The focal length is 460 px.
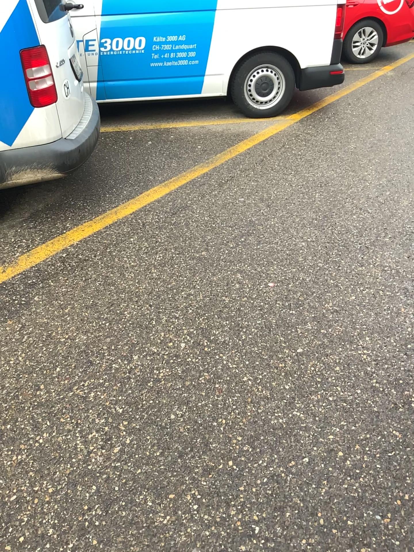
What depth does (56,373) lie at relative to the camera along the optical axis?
1.96 meters

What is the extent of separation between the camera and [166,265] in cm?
265

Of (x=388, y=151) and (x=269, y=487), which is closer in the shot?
(x=269, y=487)

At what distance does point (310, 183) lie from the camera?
3.58 m

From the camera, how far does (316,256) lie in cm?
270

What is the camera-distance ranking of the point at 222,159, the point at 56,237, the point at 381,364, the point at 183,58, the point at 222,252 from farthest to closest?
the point at 183,58, the point at 222,159, the point at 56,237, the point at 222,252, the point at 381,364

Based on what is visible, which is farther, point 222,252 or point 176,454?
point 222,252

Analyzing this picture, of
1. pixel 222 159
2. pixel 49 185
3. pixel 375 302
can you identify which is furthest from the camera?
pixel 222 159

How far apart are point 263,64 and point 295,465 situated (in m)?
4.24

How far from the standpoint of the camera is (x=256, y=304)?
234 centimetres

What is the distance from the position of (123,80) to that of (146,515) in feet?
13.5

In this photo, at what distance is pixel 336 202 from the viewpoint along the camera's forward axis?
3285mm

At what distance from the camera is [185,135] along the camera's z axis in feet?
15.0

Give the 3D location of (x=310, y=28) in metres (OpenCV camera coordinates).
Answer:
(1.07, -2.48, 4.70)

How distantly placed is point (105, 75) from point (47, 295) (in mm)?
2913

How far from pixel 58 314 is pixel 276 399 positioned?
1153mm

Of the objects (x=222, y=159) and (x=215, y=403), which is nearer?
(x=215, y=403)

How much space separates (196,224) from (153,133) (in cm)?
195

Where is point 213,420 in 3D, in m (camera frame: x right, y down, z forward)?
(0.03, 0.57, 1.74)

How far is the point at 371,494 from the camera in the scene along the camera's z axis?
1493mm

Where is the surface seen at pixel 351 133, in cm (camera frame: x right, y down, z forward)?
(144, -135, 454)

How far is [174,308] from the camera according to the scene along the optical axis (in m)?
2.31

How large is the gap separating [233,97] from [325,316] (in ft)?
11.1
